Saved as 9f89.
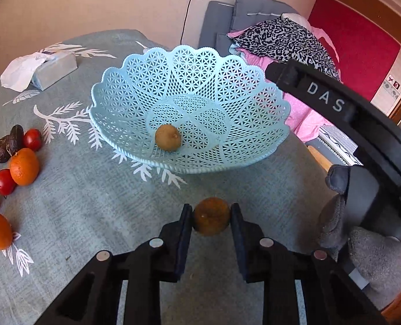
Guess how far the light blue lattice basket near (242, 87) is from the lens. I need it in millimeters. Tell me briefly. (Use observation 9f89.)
233 mm, roughly.
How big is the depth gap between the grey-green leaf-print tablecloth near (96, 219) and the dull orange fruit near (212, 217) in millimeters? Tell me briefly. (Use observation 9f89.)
Roughly 21 mm.
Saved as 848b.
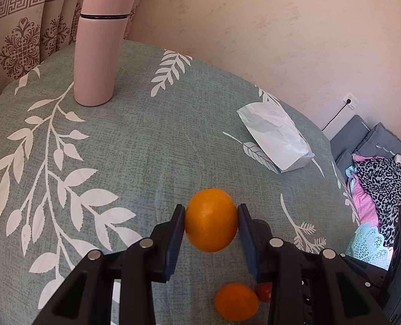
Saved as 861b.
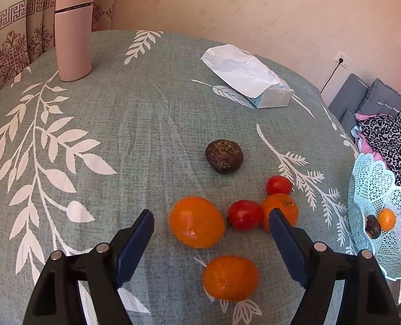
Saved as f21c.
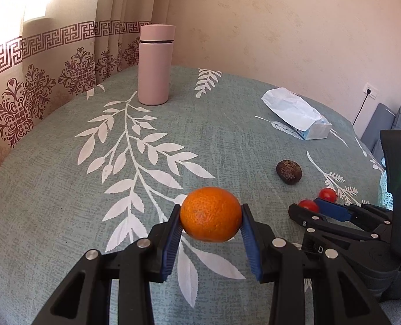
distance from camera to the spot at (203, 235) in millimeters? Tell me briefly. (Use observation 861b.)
Depth: 119 mm.
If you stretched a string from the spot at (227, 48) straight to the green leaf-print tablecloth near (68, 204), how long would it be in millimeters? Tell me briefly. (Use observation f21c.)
approx 1054 mm
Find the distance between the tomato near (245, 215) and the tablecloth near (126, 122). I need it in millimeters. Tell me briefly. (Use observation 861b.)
That's roughly 160 mm.
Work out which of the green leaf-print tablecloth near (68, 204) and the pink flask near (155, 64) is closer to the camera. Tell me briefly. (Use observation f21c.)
The green leaf-print tablecloth is closer.
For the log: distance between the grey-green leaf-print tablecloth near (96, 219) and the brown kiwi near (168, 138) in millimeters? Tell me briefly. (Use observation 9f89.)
~102 mm
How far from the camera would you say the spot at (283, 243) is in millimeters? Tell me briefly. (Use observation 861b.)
Looks like 84 mm.
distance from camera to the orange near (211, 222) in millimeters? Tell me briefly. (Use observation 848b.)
Depth: 104 mm.
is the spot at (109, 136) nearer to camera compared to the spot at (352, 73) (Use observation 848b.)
yes
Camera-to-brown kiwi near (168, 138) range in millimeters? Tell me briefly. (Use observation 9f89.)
173 mm from the camera.
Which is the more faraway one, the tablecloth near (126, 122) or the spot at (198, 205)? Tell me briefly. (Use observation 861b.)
The tablecloth near (126, 122), it's more distant.
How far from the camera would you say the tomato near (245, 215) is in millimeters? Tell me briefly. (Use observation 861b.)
Estimated at 137 mm.
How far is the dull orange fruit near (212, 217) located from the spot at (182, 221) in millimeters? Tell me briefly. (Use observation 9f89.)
It's about 20 mm.
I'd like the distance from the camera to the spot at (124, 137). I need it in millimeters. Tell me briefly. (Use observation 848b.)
I'd say 202 mm.
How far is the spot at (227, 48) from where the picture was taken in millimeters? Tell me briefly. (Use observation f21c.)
About 881 mm from the camera.
